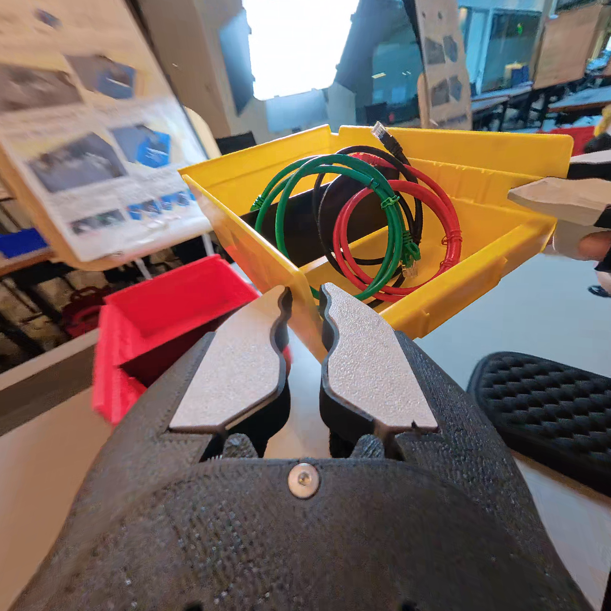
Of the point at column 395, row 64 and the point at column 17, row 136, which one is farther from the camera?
The point at column 395, row 64.
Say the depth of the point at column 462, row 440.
6.1 cm.
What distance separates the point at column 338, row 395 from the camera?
7.1 cm.
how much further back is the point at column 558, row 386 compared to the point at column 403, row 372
19.8 cm.
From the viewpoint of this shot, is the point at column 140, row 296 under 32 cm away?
No.
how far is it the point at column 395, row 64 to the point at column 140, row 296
616.9 cm.
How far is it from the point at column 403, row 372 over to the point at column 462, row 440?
2.2 cm.
